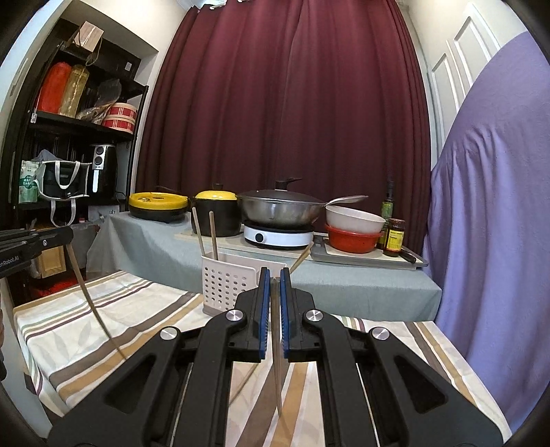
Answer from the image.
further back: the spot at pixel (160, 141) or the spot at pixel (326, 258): The spot at pixel (160, 141).
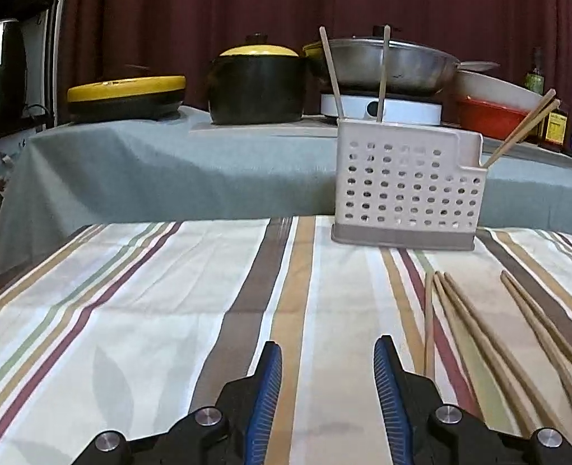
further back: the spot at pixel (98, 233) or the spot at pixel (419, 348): The spot at pixel (98, 233).
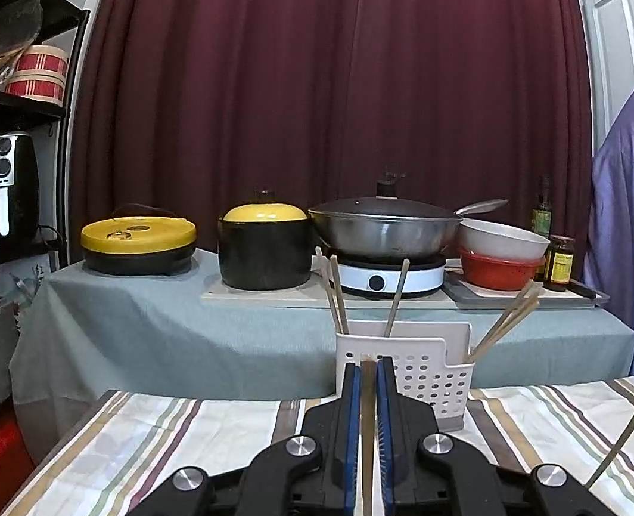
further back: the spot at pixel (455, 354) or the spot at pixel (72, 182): The spot at pixel (72, 182).
